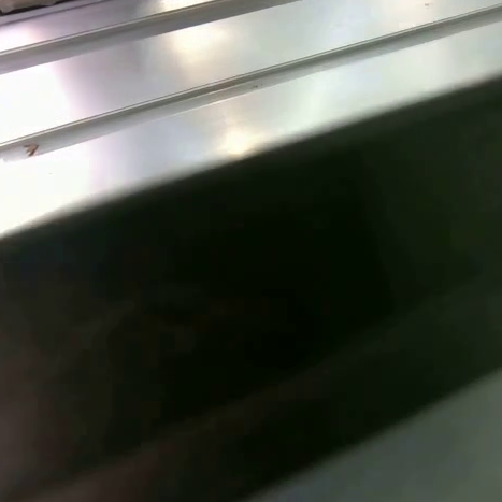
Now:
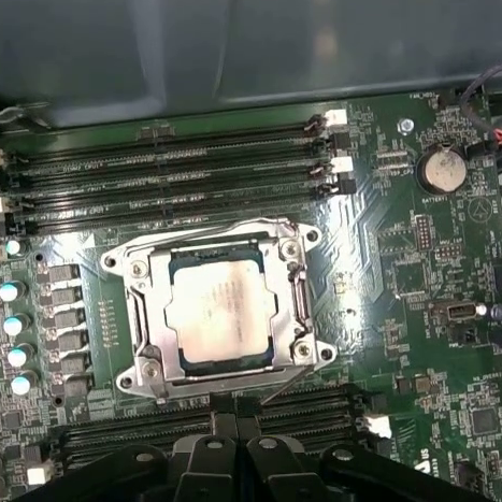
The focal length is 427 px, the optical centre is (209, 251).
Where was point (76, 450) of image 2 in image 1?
out of view
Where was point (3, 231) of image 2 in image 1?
out of view
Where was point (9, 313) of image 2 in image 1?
out of view
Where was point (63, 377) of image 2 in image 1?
out of view
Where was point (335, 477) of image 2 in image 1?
on the gripper
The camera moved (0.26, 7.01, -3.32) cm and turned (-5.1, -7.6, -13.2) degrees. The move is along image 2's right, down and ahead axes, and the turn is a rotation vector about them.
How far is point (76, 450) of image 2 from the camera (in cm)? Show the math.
Match in image 1: out of view, so can't triangulate
Estimated depth ≈ 19.3 cm
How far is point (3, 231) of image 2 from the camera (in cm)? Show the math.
Match in image 1: out of view, so can't triangulate
Estimated depth ≈ 17.6 cm
